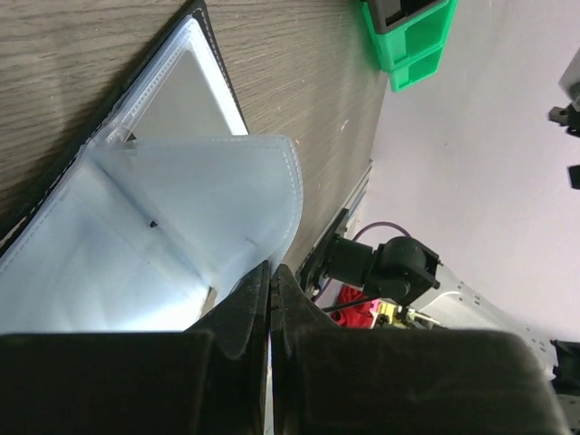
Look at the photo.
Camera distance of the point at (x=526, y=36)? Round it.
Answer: About 62 centimetres.
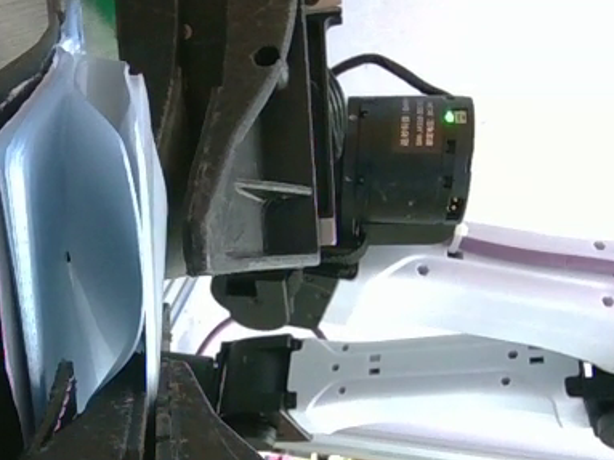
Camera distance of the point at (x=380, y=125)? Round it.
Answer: About 31 centimetres.
